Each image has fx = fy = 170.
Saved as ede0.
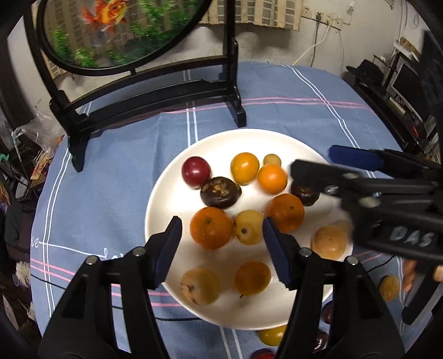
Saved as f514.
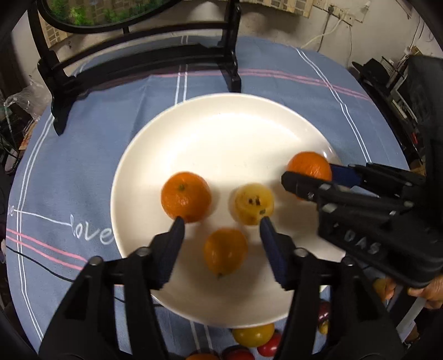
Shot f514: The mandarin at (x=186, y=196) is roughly 4.4 centimeters across.
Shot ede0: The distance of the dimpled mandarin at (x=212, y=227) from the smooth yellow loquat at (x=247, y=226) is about 3.6 centimeters.
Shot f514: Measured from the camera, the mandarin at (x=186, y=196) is 13.3 centimeters away.
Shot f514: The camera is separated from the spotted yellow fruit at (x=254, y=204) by 13.6 centimeters.
